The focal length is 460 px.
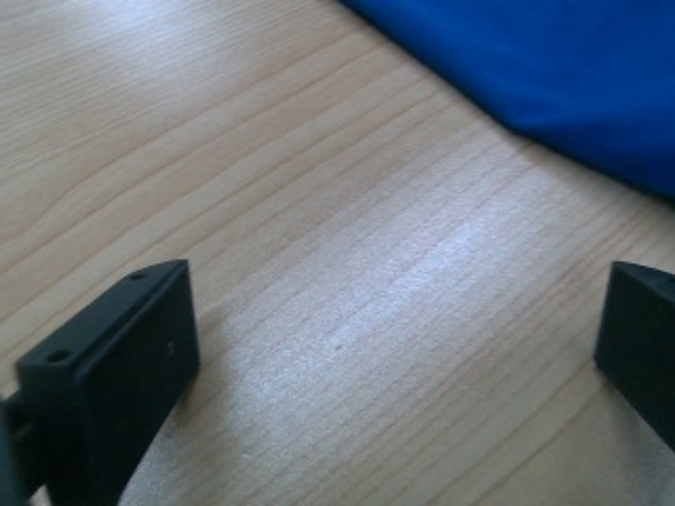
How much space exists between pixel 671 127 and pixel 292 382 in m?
0.109

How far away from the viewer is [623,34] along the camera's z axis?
0.135m

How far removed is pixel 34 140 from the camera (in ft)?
0.436

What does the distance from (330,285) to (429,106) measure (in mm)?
64

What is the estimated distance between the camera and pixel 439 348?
10.0 cm

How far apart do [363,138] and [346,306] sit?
0.051 meters

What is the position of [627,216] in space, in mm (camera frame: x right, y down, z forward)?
(74, -9, 113)

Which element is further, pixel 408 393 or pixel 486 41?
pixel 486 41

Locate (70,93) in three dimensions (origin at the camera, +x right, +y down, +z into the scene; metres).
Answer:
(-0.081, -0.048, 0.141)

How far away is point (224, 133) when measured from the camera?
131mm

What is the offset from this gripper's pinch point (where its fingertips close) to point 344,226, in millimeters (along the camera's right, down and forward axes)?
(-12, -14, 2)

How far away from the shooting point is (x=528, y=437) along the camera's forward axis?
0.090 m

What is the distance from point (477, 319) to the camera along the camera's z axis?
102mm

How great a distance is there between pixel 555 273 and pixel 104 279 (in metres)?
0.108

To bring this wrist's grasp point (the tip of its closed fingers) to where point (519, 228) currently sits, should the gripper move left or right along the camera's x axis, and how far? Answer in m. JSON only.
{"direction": "right", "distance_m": 0.031}

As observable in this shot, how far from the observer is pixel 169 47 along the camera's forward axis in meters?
0.150

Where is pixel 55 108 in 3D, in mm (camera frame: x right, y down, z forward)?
(-83, -43, 139)

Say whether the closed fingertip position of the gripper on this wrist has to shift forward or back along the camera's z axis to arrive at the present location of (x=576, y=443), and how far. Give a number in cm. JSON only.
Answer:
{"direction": "back", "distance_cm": 2.4}

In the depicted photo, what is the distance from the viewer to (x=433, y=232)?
113 millimetres

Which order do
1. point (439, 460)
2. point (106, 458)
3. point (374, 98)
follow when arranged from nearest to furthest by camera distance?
point (106, 458), point (439, 460), point (374, 98)

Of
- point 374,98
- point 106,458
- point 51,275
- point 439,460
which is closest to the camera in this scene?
point 106,458

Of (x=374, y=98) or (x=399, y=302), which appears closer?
(x=399, y=302)

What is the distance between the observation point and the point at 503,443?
90mm

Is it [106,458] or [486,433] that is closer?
[106,458]

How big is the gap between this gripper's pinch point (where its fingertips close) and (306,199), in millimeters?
32

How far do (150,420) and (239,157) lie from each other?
2.97 inches

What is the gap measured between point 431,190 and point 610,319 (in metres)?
0.054
